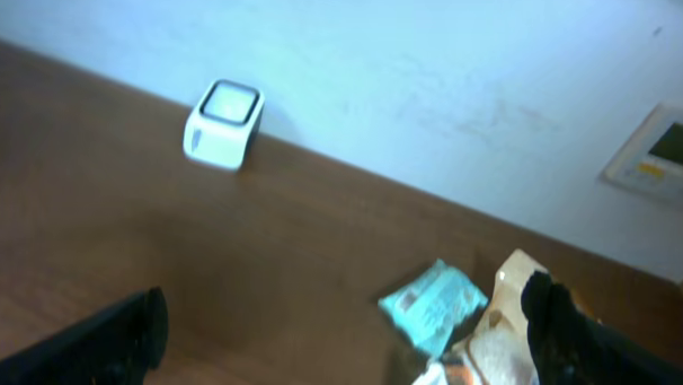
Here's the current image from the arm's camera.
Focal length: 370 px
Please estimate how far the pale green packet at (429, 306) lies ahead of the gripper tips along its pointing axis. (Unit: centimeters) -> roughly 23.5 cm
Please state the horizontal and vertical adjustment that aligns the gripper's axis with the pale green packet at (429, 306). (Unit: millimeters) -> right by 99 mm, down by 219 mm
